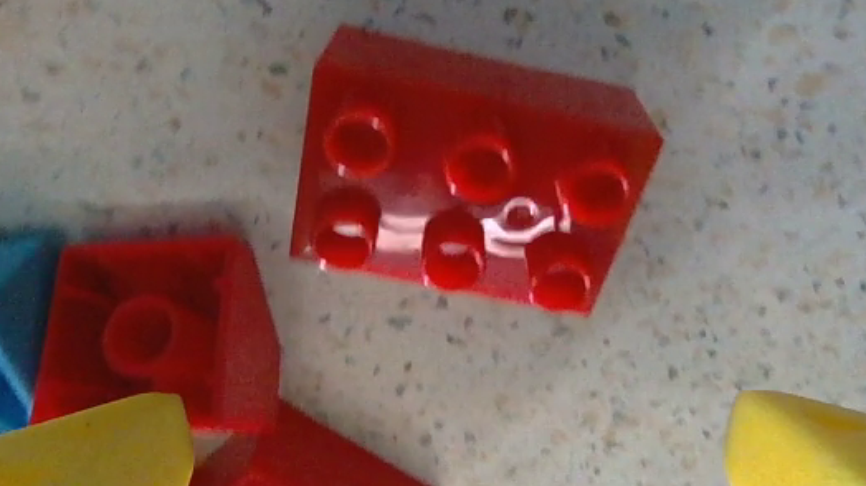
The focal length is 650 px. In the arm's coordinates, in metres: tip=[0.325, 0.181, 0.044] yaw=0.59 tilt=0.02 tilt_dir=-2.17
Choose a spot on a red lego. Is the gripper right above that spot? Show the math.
Red lego: at (461, 171)
Going straight down, the gripper lands at: (458, 286)
Error right in the image ≈ 0.000 m
Error up in the image ≈ 0.035 m
Image right, in the arm's axes = (cos(yaw), sin(yaw)) = (cos(0.59), sin(0.59)) = (0.831, 0.556)
Image up, in the arm's axes = (-sin(yaw), cos(yaw)) = (-0.556, 0.831)
Move = error right × image right + error up × image up = 0.000 × (0.831, 0.556) + 0.035 × (-0.556, 0.831) = (-0.019, 0.029) m
Target = tip + move = (0.325, 0.181) + (-0.019, 0.029) = (0.306, 0.210) m
Distance to move = √((-0.019)² + 0.029²) = 0.035 m
Lined up (within 0.02 m)? 0.035 ≥ 0.02, so no
